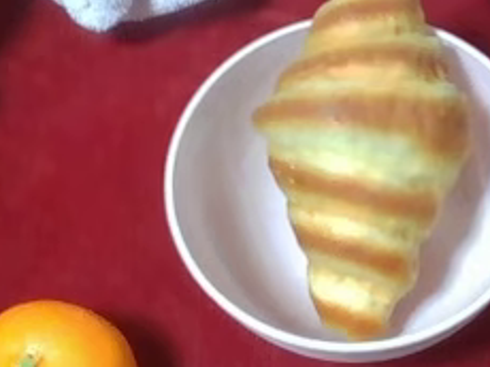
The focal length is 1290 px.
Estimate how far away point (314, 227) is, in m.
0.503
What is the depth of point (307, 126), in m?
0.493
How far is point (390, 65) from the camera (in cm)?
49.5
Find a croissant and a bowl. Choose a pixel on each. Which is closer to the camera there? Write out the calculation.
Croissant: pixel (365, 122), depth ~ 48.7 cm
Bowl: pixel (222, 197), depth ~ 55.3 cm
Depths: 48.7 < 55.3
Closer: croissant
